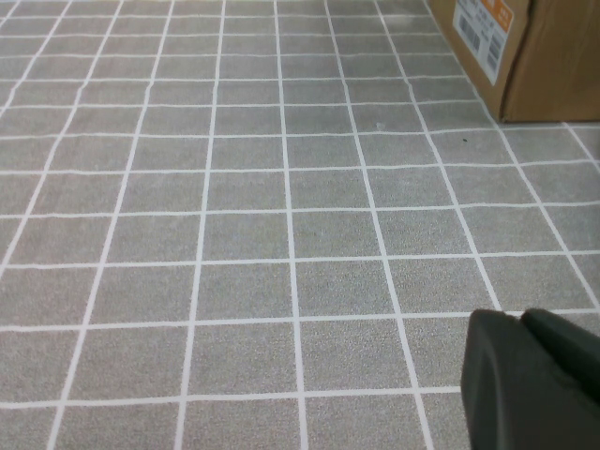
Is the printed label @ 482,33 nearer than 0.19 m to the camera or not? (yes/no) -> No.
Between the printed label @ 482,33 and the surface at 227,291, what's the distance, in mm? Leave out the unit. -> 280
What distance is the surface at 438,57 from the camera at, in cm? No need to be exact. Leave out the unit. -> 48
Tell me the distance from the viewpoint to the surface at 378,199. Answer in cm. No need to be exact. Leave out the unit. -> 34
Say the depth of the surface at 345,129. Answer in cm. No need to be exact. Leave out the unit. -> 40
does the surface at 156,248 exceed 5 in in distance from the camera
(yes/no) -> Yes.
